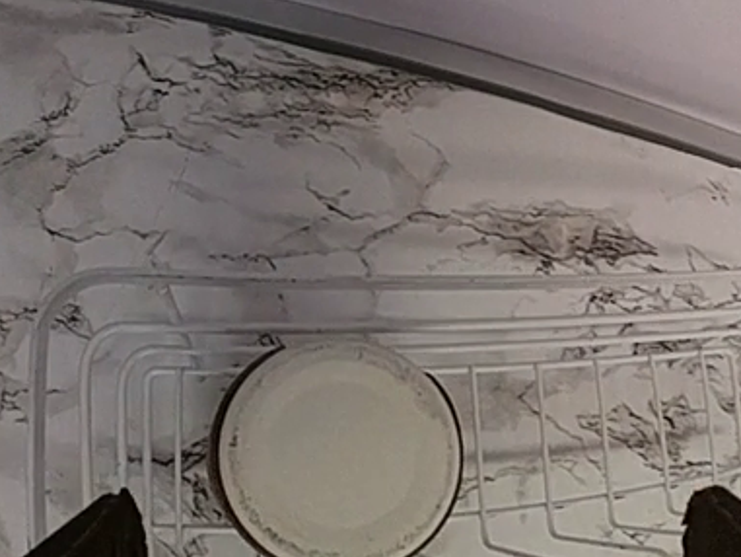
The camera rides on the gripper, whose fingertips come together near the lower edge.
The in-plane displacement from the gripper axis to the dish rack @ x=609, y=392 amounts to 10 cm right and 12 cm down.
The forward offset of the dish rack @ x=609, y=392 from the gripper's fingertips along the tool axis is 17 cm.
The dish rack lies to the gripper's right.
